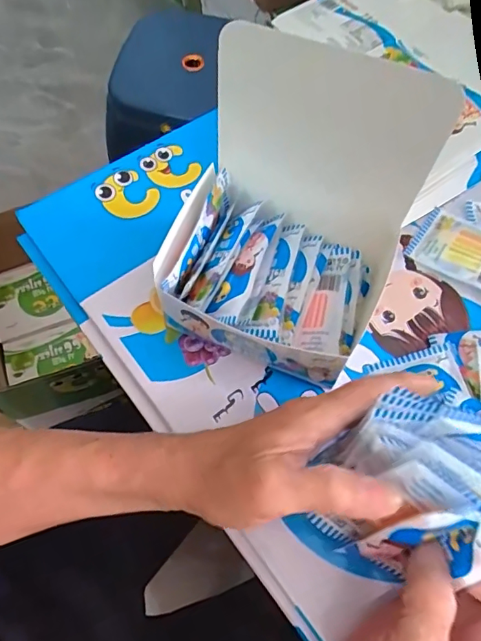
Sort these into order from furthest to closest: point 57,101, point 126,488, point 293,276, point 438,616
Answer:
point 57,101 → point 293,276 → point 126,488 → point 438,616

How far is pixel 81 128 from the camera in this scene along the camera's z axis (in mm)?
1400

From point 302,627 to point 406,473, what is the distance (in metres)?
0.143

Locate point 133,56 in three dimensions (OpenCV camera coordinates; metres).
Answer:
(-0.190, -0.470, 0.875)

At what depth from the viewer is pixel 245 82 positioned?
304 mm

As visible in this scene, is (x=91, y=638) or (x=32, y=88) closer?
(x=91, y=638)

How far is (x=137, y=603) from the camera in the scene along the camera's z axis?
1.459ft

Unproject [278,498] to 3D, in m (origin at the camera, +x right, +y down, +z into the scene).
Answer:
(0.019, 0.088, 0.244)

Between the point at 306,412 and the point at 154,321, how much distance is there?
0.564ft

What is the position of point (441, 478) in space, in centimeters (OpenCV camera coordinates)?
(10.2, 8.0, 24.9)

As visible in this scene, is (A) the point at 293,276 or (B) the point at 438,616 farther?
(A) the point at 293,276

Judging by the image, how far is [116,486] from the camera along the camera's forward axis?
279 mm

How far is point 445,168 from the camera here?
41.9 centimetres

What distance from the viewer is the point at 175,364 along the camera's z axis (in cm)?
38.9

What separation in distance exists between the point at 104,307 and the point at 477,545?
0.307 metres

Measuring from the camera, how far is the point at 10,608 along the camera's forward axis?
1.138 ft

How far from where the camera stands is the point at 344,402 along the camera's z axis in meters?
0.285

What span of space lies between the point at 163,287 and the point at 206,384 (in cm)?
9.2

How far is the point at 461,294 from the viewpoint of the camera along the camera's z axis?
0.420 m

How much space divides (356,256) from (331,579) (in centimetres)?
25.3

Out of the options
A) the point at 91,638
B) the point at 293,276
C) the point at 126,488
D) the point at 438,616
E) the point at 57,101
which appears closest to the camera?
the point at 438,616

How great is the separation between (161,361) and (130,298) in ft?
0.198

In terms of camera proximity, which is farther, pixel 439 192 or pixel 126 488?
pixel 439 192
